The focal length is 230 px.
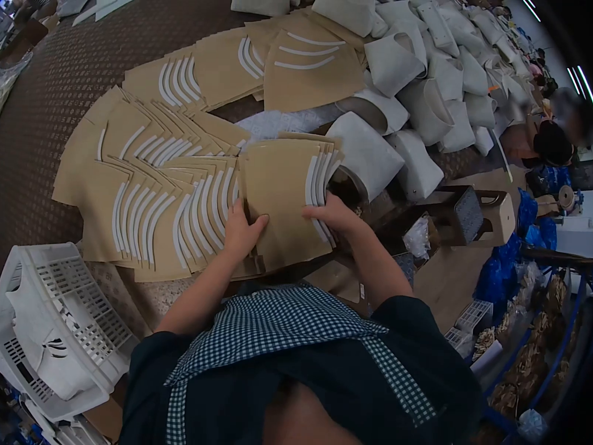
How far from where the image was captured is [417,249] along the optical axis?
1092 millimetres

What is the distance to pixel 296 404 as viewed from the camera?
152 millimetres

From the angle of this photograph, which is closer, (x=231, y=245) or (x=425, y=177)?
(x=231, y=245)

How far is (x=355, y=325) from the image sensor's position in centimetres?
25.8

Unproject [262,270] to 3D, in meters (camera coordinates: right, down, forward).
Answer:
(-0.075, 0.106, 0.494)

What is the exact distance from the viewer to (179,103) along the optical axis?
0.489 m

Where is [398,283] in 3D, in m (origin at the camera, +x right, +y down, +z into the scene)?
(0.184, 0.107, 0.367)

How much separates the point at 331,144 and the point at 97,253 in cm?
65.2

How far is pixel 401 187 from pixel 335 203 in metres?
0.270

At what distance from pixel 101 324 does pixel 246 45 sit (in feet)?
2.845

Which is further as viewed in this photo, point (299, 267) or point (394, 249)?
point (394, 249)

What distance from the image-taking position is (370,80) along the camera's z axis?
508 millimetres

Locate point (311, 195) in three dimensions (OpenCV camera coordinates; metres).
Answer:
(0.031, -0.056, 0.474)

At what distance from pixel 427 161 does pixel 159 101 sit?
0.766 m

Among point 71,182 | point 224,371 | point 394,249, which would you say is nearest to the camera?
point 224,371

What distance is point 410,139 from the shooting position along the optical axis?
0.547 meters

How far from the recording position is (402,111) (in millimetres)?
537

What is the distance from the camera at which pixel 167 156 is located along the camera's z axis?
48.4 cm

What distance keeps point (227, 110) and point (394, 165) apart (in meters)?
0.452

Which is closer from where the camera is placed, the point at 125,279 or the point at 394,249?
the point at 125,279

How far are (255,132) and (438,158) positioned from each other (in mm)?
613

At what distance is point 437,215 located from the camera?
121.0 cm

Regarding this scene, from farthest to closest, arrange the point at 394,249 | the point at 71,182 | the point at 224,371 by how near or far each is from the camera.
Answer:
1. the point at 394,249
2. the point at 71,182
3. the point at 224,371
